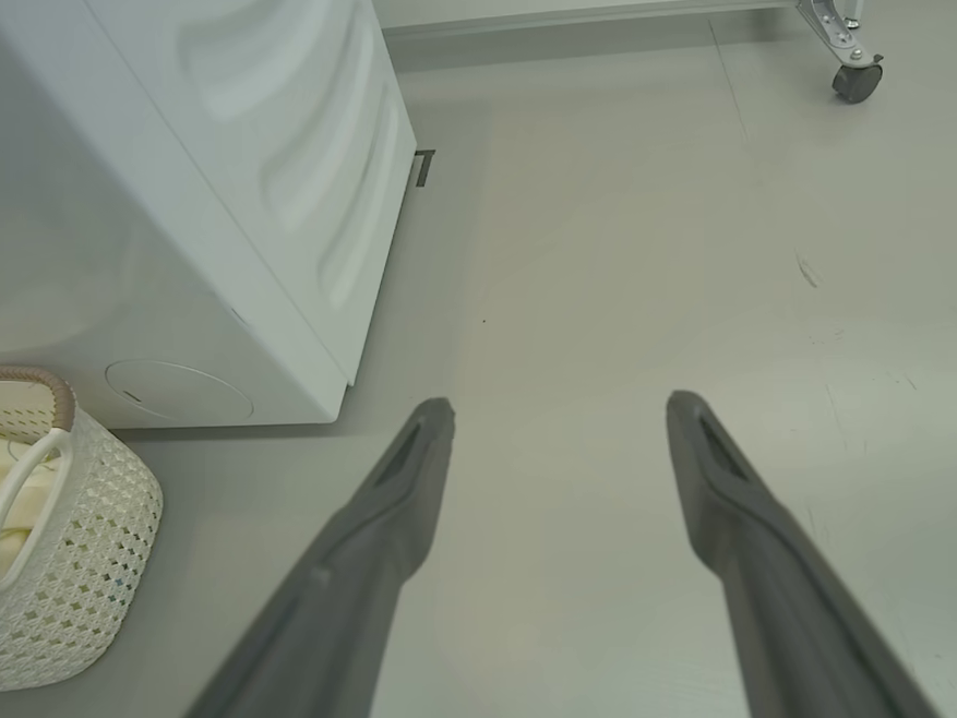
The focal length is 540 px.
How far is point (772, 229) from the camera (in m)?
0.604
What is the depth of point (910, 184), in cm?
62.6
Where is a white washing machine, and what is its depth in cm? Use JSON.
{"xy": [142, 142], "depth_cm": 27.4}
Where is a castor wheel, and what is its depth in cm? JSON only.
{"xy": [854, 82], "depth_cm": 71.4}
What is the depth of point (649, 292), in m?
0.565
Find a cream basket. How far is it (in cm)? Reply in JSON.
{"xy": [25, 633], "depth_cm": 32.7}
